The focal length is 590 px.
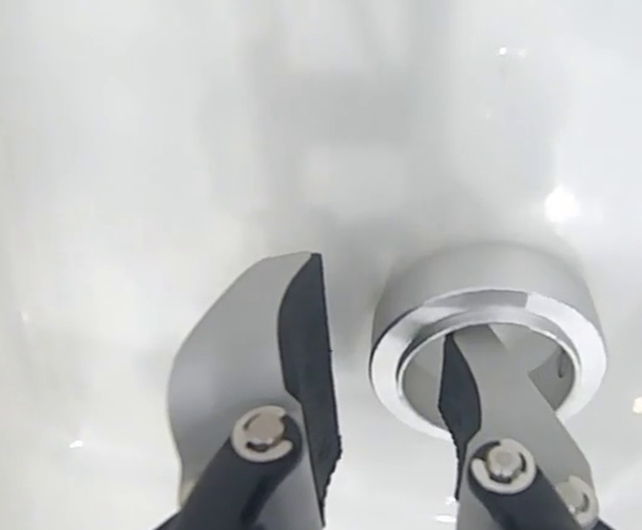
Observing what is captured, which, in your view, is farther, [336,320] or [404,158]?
[336,320]

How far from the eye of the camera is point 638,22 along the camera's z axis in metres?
0.09

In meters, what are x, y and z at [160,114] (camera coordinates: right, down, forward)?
(-0.028, -0.026, 0.107)

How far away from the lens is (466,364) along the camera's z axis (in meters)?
0.11

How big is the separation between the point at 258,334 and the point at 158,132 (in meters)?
0.04

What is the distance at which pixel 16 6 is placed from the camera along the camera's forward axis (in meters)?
0.10

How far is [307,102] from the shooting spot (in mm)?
102

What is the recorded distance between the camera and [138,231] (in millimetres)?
124

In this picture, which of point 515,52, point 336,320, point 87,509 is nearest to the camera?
point 515,52

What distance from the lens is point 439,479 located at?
167mm

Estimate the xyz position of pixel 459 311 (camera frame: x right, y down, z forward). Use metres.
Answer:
(0.027, 0.009, 0.113)

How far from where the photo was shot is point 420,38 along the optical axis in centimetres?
9.2

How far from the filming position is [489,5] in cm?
8.8

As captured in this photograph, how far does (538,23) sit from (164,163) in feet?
0.23

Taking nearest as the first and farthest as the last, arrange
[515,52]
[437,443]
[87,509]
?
[515,52], [437,443], [87,509]

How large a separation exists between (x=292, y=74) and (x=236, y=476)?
0.209 feet

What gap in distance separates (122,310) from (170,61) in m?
0.06

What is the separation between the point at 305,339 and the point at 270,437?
2.7 cm

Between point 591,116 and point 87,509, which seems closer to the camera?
point 591,116

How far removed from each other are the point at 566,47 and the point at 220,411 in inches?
3.12

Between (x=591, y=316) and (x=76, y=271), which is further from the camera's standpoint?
(x=76, y=271)

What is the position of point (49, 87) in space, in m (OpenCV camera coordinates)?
(-0.046, -0.030, 0.107)

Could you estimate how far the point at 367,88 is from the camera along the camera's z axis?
3.88 inches
